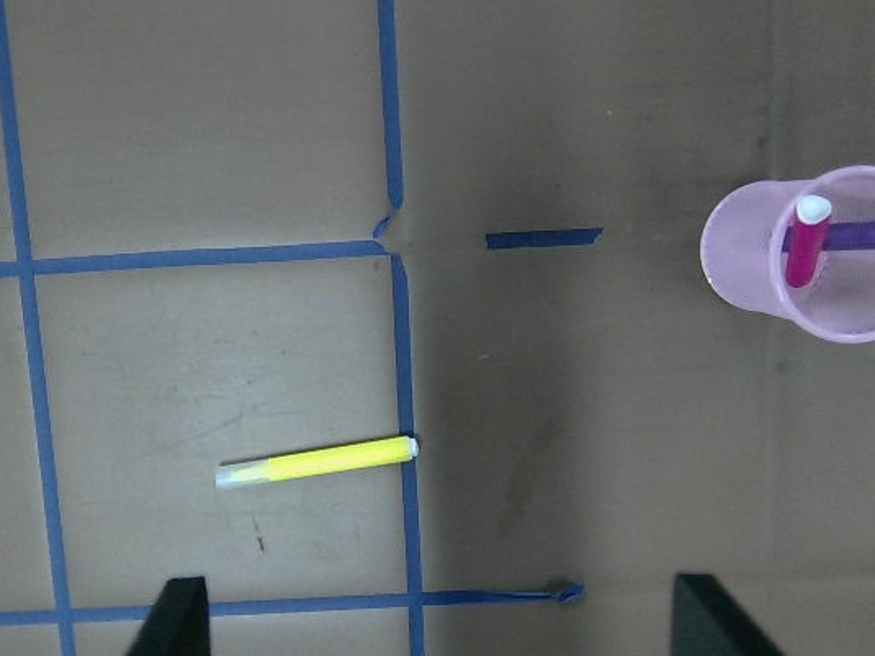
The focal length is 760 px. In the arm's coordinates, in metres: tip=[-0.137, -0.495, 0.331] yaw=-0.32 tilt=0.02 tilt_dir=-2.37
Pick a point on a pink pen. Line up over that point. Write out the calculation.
Pink pen: pixel (815, 208)
Where the gripper would land: (409, 335)
Gap right in the image ≈ 0.195 m
Gap up in the image ≈ 0.078 m
Image right, in the arm's axes = (cos(yaw), sin(yaw)) = (cos(-0.32), sin(-0.32)) = (0.949, -0.315)
Image up, in the arm's axes = (-sin(yaw), cos(yaw)) = (0.315, 0.949)
Move = gap right × image right + gap up × image up = 0.195 × (0.949, -0.315) + 0.078 × (0.315, 0.949) = (0.210, 0.013) m
Goal = tip + move = (-0.137, -0.495) + (0.210, 0.013) = (0.073, -0.482) m
Length of the move = √(0.210² + 0.013²) = 0.210 m
Lined up before the move (within 0.02 m)? 0.210 ≥ 0.02, so no
